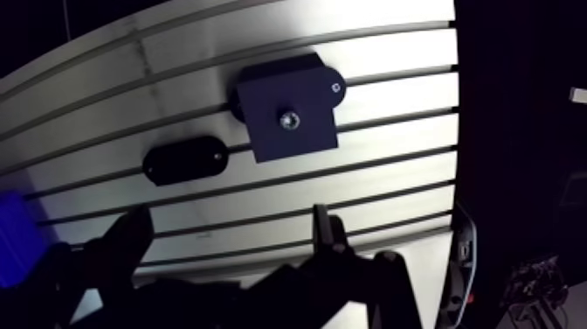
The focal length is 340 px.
measured depth of the spot at pixel (512, 47): 119.7 cm
3D distance between the spot at pixel (424, 115) and the spot at pixel (464, 186): 139.8 cm
nearer of the spot at pixel (531, 59) and the spot at pixel (394, 124): the spot at pixel (394, 124)
estimated depth of the spot at pixel (327, 146): 29.2 cm
camera range to the spot at pixel (464, 186): 154.3 cm
